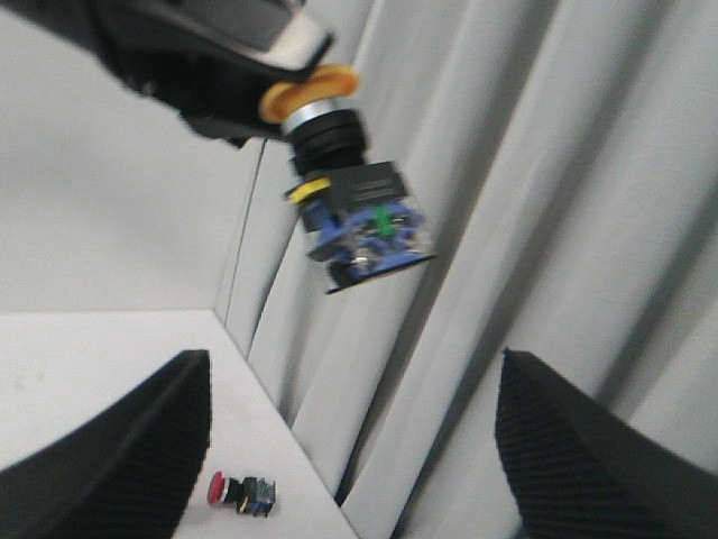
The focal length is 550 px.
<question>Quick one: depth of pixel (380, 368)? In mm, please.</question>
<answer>699 millimeters.</answer>
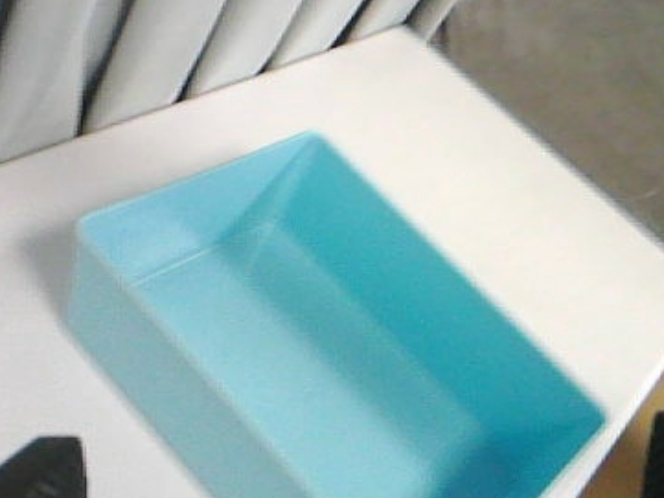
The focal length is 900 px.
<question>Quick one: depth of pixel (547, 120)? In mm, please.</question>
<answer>1075 millimeters.</answer>
